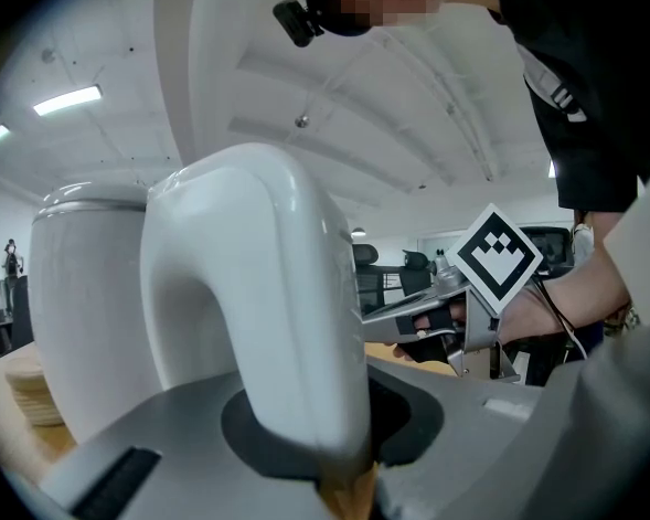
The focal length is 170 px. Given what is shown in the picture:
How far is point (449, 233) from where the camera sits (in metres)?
5.044

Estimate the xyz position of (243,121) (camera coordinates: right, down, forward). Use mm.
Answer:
(-1529, -2577, 2466)

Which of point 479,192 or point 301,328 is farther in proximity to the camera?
point 479,192

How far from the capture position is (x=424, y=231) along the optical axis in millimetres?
5073

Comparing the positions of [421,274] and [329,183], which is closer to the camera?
[421,274]

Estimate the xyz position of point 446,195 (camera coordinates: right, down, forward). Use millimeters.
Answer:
(3738, -2034, 4331)

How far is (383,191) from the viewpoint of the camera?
16.320 ft

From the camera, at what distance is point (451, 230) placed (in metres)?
4.541

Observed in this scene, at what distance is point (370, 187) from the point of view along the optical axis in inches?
188.68

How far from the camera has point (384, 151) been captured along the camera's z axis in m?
3.222

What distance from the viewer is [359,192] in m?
5.174

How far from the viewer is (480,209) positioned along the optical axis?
12.518 ft

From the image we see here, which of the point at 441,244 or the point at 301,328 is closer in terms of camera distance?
the point at 301,328

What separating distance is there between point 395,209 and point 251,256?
616.4 cm

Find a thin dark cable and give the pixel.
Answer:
(561, 319)

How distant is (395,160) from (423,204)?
2.139 m

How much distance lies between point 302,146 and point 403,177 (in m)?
2.805

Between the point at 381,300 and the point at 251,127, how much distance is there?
3672mm
